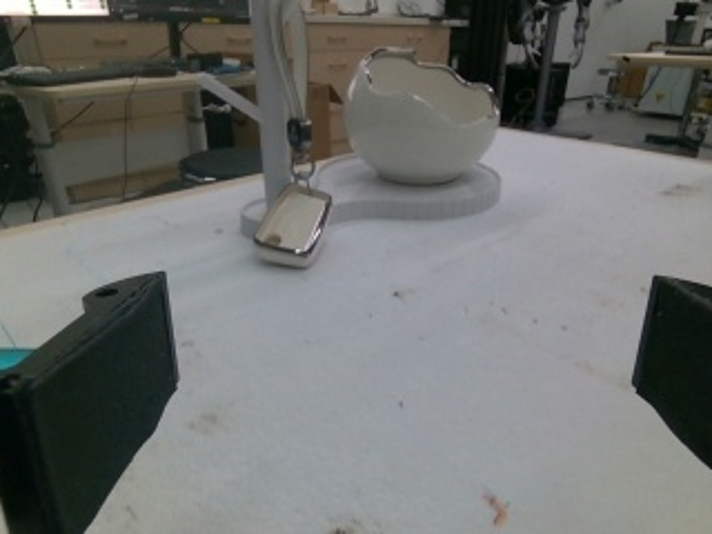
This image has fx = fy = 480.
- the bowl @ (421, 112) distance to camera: 0.368 m.
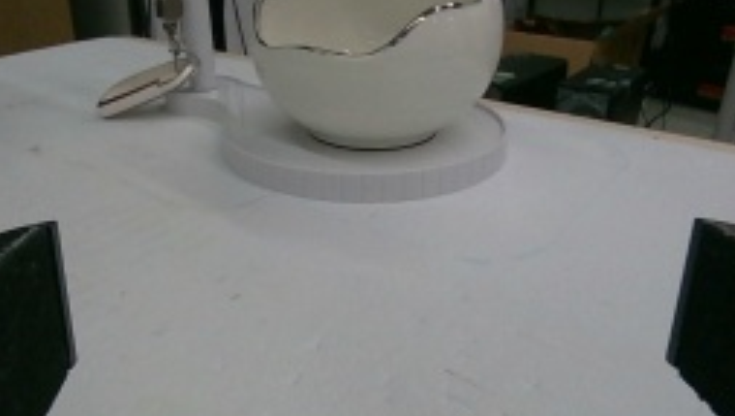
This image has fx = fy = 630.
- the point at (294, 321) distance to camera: 0.222 m.
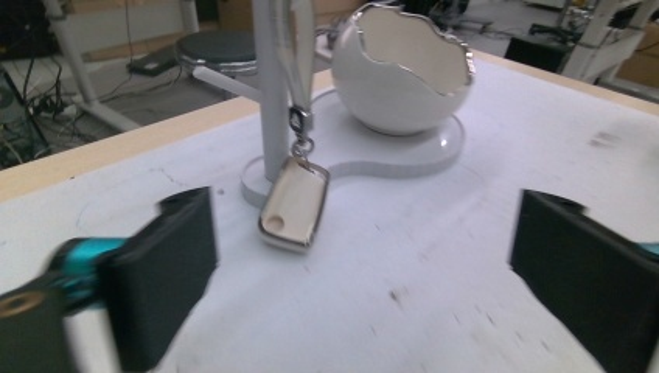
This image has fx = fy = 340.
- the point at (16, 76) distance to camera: 1.804 m.
